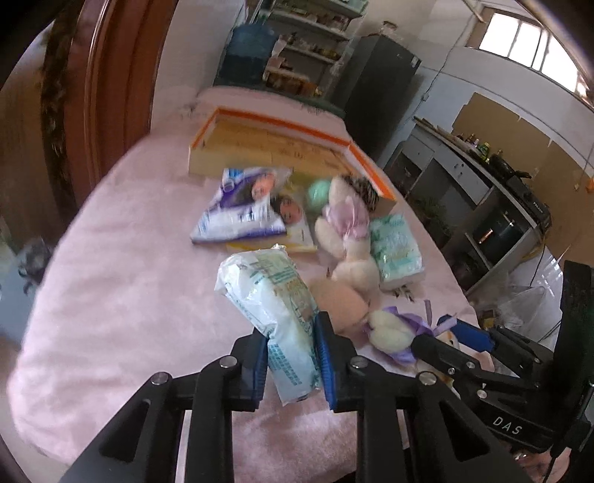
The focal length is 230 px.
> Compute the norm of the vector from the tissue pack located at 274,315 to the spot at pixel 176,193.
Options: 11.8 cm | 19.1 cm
19.1 cm
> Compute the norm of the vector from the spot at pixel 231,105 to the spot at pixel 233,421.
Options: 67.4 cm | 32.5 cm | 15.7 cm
67.4 cm
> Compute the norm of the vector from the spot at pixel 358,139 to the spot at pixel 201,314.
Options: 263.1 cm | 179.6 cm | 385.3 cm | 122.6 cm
263.1 cm
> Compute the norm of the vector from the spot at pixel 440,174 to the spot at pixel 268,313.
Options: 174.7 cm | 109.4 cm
174.7 cm
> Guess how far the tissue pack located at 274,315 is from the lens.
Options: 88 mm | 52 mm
88 mm
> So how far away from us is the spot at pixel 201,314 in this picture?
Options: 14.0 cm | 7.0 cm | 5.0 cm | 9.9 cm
14.0 cm
